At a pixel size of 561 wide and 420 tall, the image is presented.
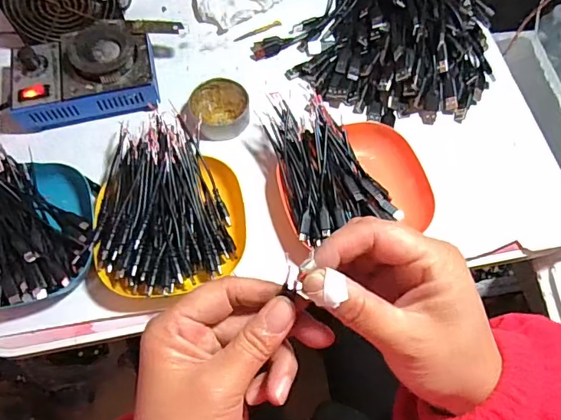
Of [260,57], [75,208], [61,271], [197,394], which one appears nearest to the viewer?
[197,394]

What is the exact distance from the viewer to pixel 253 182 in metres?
0.49

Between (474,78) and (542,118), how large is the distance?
1.553 feet

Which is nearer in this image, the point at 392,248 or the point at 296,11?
the point at 392,248

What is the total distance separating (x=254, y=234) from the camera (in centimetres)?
47.2

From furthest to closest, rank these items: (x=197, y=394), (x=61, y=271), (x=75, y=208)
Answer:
(x=75, y=208) → (x=61, y=271) → (x=197, y=394)

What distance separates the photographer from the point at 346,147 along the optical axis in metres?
0.47

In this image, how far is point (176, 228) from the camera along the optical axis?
0.44 metres

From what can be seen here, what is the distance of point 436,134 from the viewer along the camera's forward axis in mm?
523

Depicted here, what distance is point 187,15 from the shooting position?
60.0cm

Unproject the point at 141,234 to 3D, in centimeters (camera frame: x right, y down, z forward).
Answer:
(-12.5, 2.2, 42.8)

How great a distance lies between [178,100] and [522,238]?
1.314 ft

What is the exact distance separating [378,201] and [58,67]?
37.1 cm

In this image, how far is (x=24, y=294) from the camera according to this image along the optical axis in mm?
419

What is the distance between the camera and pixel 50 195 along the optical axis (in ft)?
1.56

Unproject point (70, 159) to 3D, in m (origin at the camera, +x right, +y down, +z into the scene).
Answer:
(-0.219, -0.052, 0.497)

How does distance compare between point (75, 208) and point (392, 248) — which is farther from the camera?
point (75, 208)

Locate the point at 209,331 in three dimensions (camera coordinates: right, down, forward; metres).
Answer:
(-0.039, 0.067, 0.264)

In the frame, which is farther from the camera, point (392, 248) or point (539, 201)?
point (539, 201)

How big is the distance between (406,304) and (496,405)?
2.58 inches

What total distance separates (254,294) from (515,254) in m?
0.30

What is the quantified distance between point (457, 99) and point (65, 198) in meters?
0.42

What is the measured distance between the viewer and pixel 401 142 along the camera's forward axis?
482 millimetres
